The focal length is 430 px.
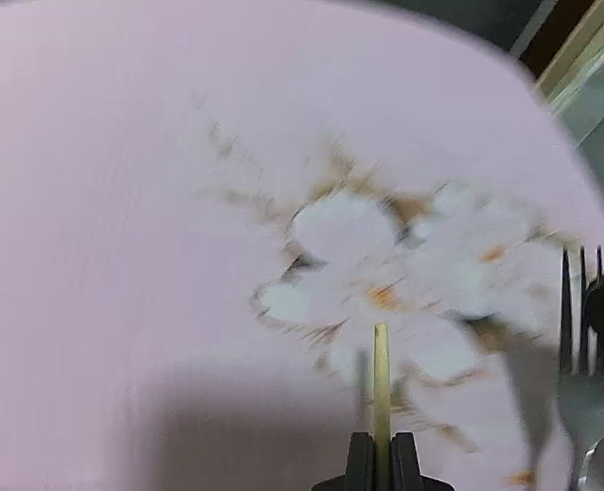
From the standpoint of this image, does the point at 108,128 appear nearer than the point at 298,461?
No

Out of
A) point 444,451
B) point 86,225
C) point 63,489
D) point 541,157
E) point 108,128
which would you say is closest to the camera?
point 63,489

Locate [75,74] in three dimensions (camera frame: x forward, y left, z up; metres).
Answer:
(0.216, 0.138, 0.109)

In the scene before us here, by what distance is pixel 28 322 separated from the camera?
147 mm

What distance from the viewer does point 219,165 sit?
0.683 feet

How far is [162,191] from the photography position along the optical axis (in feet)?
0.635

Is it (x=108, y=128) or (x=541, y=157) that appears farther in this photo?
(x=541, y=157)

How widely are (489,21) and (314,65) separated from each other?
0.956 m

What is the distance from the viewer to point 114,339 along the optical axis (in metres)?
0.150

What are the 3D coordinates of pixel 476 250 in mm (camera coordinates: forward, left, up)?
(206, -89, -1)

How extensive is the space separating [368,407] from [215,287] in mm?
77

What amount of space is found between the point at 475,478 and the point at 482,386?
1.61 inches

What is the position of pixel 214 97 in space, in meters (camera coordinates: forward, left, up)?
(0.234, 0.052, 0.086)

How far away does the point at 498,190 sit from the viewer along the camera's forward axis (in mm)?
237

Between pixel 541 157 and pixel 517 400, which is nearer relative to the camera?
pixel 517 400

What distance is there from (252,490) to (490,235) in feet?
0.570

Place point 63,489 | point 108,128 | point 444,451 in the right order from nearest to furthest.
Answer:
point 63,489
point 444,451
point 108,128

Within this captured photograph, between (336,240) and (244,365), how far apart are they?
0.237 ft

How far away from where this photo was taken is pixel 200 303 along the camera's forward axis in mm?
165

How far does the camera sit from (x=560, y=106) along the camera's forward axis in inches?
27.41

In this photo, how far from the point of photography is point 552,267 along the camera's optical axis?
20.9cm

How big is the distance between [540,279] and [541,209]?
5.6 cm

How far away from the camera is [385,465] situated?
10.7 centimetres
